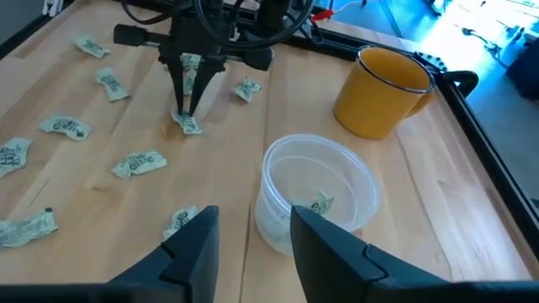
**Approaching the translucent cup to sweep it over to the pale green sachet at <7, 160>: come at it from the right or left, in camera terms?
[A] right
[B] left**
[A]

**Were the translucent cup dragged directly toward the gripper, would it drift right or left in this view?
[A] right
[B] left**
[B]

